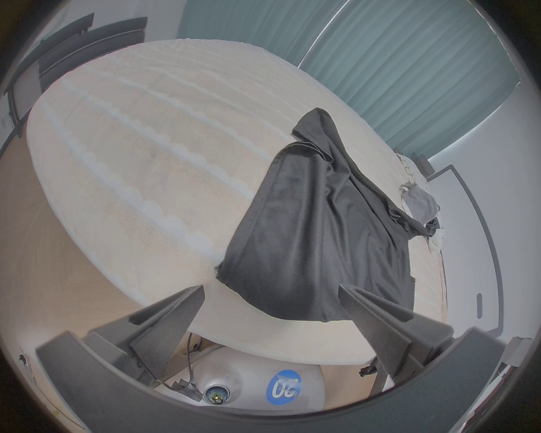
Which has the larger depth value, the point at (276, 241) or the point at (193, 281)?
The point at (276, 241).
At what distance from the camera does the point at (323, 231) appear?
6.8 inches.
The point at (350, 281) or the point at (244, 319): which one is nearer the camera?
The point at (244, 319).
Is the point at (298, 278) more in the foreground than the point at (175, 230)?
No.
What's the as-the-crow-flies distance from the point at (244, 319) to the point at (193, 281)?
2.2 inches.
